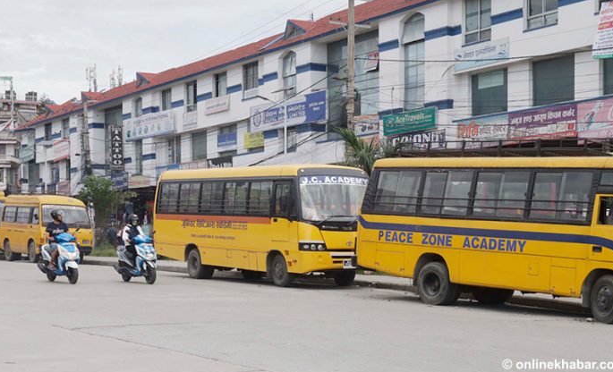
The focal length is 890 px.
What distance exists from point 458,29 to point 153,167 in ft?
90.2

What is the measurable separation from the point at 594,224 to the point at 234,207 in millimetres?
11054

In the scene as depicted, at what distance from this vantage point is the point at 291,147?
141 feet

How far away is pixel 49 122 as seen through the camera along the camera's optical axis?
69.6m

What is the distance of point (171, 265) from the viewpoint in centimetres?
3171

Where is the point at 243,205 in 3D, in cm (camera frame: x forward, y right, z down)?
(2298, -162, 50)

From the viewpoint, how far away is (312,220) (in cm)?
2076

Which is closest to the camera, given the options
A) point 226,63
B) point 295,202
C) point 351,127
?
point 295,202

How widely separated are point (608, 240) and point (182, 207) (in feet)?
46.5

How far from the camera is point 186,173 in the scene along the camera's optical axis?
1008 inches

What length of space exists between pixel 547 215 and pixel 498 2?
17812mm

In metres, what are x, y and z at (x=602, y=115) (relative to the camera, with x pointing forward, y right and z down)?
(26.79, 8.89, -2.11)

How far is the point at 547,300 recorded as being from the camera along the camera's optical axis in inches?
698

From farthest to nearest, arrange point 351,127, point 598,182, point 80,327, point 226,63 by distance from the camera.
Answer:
point 226,63 > point 351,127 > point 598,182 > point 80,327

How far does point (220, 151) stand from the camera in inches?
1945

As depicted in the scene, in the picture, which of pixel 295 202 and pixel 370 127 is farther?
pixel 370 127

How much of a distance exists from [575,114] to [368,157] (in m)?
6.77

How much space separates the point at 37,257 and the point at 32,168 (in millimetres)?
40975

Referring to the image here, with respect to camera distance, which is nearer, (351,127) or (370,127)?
(351,127)

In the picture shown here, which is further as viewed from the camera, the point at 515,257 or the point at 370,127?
the point at 370,127

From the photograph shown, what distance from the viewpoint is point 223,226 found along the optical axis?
23.7 meters

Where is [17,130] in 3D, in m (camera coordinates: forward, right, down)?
(74.66, -24.36, -4.71)

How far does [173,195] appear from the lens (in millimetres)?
26193
